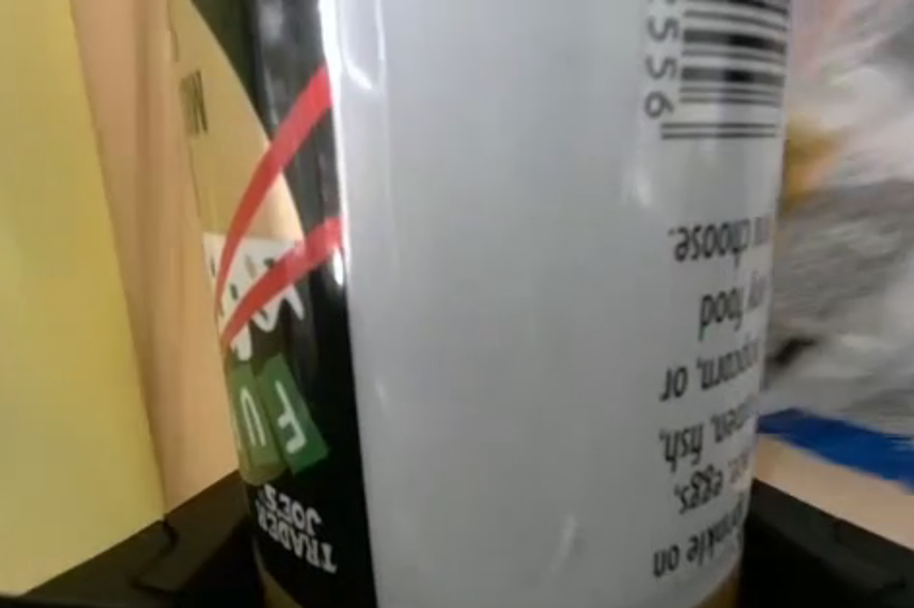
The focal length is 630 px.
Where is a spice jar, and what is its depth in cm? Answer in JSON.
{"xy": [516, 308], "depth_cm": 5.0}
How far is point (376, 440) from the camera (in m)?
0.055
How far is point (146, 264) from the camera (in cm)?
12.5
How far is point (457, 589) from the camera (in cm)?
5.6
